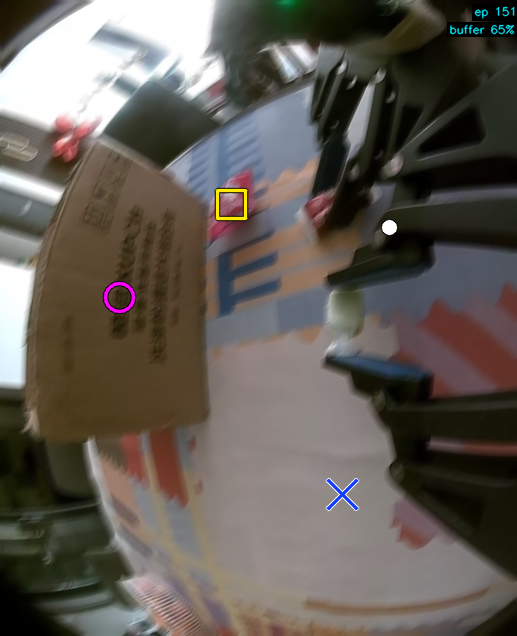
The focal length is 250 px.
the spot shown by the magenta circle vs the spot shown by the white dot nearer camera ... The spot shown by the white dot
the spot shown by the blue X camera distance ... 13.7 centimetres
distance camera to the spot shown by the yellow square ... 18.3 centimetres
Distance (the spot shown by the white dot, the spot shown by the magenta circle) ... 16.1 centimetres
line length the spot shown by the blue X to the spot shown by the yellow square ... 24.0 centimetres
